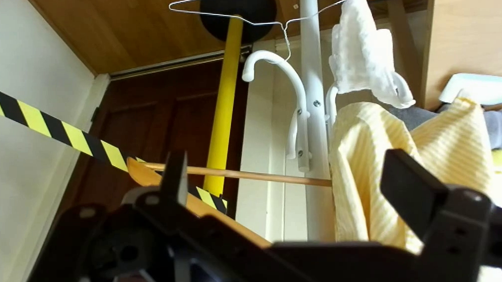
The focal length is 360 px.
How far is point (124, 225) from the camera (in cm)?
11.0
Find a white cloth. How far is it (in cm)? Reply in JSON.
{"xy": [359, 51], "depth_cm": 60.0}
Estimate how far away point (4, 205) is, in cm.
147.0
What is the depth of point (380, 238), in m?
0.394
